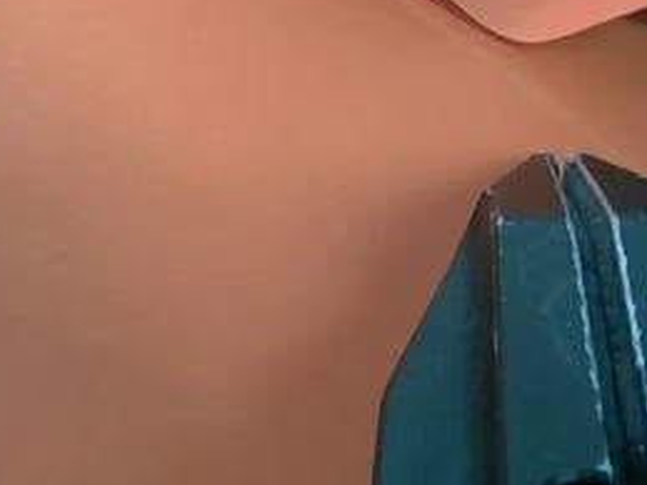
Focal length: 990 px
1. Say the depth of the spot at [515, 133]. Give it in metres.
0.106 m
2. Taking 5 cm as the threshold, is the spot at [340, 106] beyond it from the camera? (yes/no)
yes
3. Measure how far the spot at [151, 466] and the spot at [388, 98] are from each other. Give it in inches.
1.7 in
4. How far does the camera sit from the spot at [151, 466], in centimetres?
8.3 cm
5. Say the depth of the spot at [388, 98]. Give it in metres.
0.105 m
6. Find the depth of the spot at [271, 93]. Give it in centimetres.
10.3 cm
